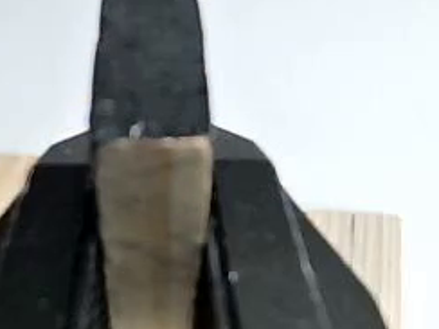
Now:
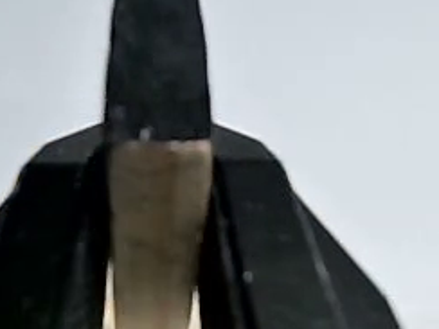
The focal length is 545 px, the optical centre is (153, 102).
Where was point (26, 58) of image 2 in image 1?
[59, 35]
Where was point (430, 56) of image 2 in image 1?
[399, 18]
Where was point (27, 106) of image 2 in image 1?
[57, 69]
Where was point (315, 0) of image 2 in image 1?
out of view
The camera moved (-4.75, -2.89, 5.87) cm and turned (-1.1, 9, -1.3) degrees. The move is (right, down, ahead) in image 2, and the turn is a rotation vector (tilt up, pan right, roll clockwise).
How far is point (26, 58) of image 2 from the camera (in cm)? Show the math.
Match in image 1: (59, 35)
Lens distortion: small
Corrected for the turn = (59, 35) rotated by (1.1, -9, 1.3) degrees = (-31, 18)
Shift in x = -31 - 26 = -57 px
Pixels from centre = -31 - 153 = -184 px
Depth = (focal length × move right - pixels from centre × move ahead) / shift = (545 × (-4.75) - (-184) × 5.87) / (-57) = (-2588.75 - (-1080.08)) / (-57) = -1508.67 / (-57) = 26.5 cm
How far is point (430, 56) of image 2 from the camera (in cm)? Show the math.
Match in image 1: (399, 18)
Lens distortion: small
Corrected for the turn = (399, 18) rotated by (1.1, -9, 1.3) degrees = (304, 17)
Shift in x = 304 - 430 = -126 px
Pixels from centre = 304 - 153 = 151 px
Depth = (focal length × move right - pixels from centre × move ahead) / shift = (545 × (-4.75) - 151 × 5.87) / (-126) = (-2588.75 - 886.37) / (-126) = -3475.12 / (-126) = 27.6 cm
